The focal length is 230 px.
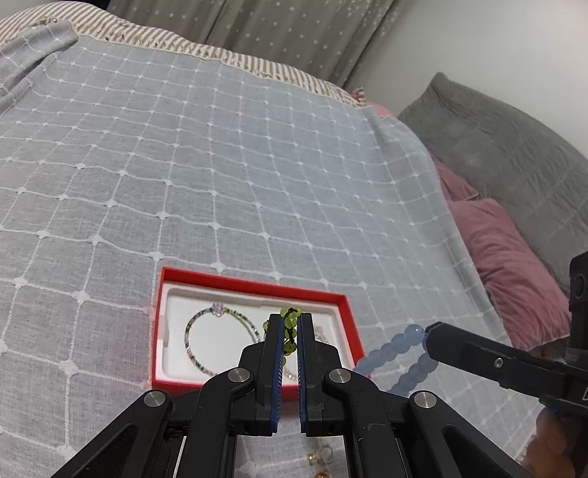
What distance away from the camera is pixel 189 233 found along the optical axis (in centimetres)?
23.8

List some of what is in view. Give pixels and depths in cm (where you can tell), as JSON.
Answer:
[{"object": "green beaded bracelet", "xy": [290, 316]}, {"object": "thin dark beaded bracelet", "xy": [191, 331]}, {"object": "pale blue beaded bracelet", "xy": [400, 342]}, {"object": "red jewelry box", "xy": [254, 285], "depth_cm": 18.1}, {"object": "grey checked bedspread", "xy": [220, 165], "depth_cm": 34.3}]

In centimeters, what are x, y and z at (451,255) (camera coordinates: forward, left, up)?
(46.4, -31.0, -1.8)

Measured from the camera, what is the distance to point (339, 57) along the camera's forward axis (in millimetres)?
1708

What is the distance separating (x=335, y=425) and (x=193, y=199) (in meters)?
0.261

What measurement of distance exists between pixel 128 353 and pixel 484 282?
613mm

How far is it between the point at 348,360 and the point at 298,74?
74.8cm

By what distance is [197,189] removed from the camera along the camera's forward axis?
285 mm

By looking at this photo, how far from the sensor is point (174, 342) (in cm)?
13.9

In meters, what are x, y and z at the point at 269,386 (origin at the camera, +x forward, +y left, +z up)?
(0.071, 0.007, -0.042)

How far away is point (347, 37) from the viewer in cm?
156.3

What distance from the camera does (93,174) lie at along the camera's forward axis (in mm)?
220

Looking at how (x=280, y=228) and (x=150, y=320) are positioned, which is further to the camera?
(x=280, y=228)

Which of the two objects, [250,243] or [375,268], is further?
[375,268]

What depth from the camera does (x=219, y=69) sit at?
0.524 m

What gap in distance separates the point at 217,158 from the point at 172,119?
129mm

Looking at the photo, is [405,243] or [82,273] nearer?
[82,273]

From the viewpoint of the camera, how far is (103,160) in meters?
0.241
